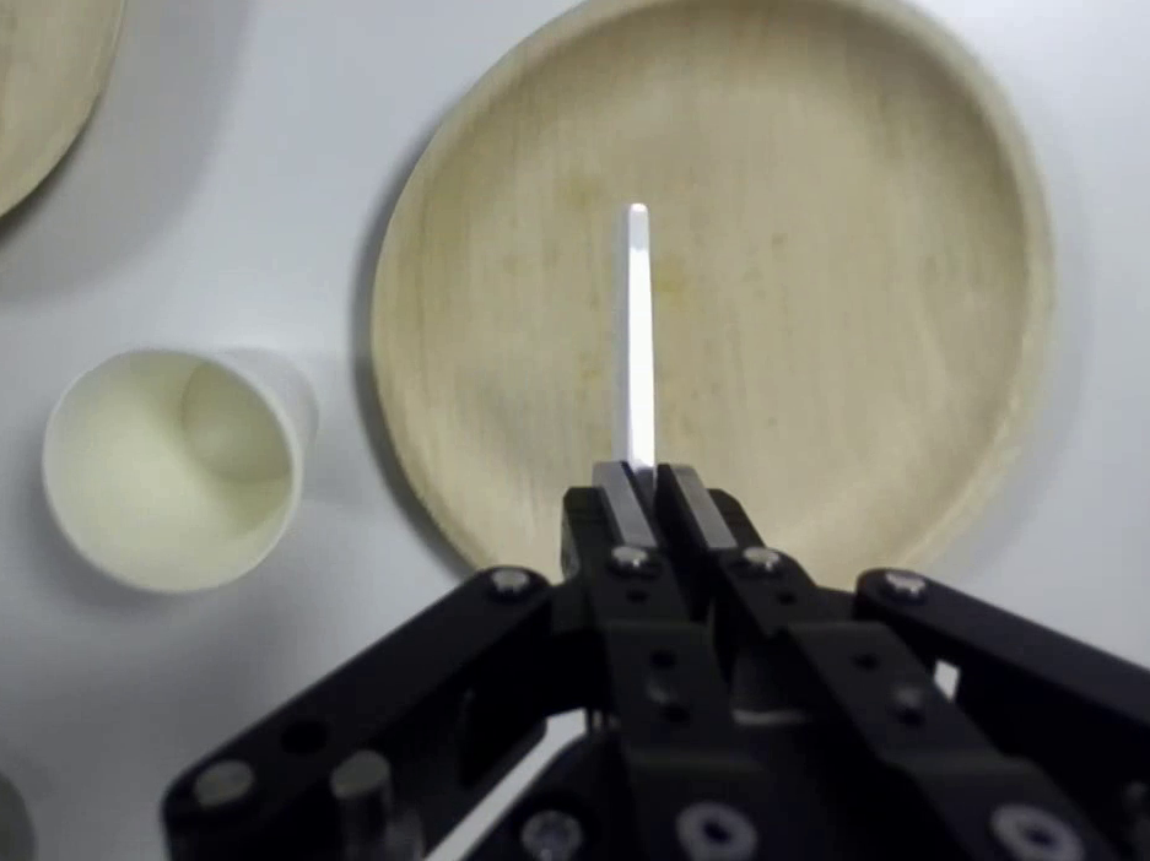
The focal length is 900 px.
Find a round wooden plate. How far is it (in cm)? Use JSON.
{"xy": [765, 225], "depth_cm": 33.4}
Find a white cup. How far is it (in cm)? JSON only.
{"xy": [168, 469], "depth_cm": 34.7}
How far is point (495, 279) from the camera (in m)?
0.335
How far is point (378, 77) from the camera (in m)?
0.331
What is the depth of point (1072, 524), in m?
0.367
